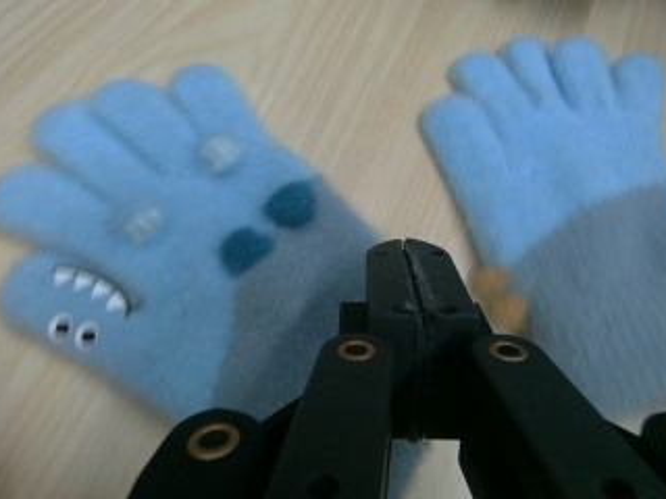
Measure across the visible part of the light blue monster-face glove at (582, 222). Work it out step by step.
Real size ≈ 13.4 cm
Opposite edges: (522, 39), (644, 406)
Size in the image = √((644 − 522)² + (406 − 39)²) = 387 px
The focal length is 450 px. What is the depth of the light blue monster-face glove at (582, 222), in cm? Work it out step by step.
Depth = focal length × real size / size in the image = 450 × 13.4 / 387 = 15.6 cm
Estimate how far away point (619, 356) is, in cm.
13.0
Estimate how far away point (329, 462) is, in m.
0.050
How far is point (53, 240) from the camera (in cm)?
11.8
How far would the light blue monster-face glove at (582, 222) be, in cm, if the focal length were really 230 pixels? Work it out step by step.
Depth = focal length × real size / size in the image = 230 × 13.4 / 387 = 8.0 cm
